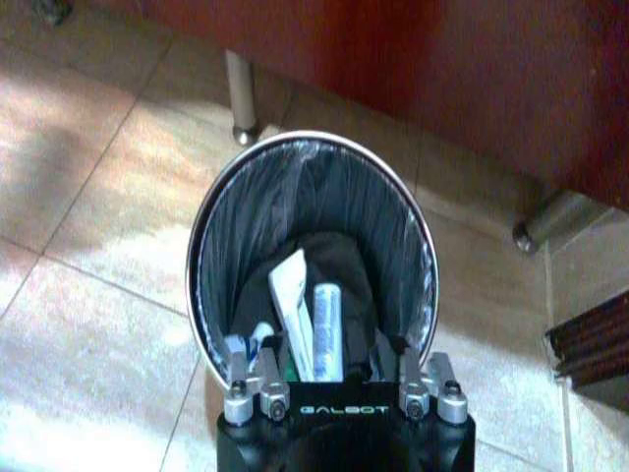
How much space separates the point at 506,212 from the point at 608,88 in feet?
1.081

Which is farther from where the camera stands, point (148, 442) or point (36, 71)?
point (36, 71)

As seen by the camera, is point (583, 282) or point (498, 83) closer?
point (498, 83)

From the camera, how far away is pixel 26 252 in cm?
54.2

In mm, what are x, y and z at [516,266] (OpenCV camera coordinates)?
(398, 36, 634)

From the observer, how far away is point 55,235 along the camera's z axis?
21.93 inches

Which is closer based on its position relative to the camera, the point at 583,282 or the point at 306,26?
the point at 306,26

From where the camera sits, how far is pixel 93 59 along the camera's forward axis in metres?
0.699

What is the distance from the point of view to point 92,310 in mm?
520

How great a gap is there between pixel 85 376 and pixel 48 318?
101mm

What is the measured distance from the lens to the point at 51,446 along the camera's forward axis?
0.451 meters

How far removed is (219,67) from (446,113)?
1.706ft

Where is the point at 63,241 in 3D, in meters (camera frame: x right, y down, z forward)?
(-0.441, -0.002, 0.555)

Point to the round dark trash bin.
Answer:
(294, 143)

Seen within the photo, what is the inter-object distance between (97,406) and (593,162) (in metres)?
0.747

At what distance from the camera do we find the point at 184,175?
625mm

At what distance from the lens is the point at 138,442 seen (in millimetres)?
464

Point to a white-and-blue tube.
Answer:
(328, 324)

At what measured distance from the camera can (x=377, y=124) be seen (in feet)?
2.370

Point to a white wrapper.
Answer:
(288, 300)
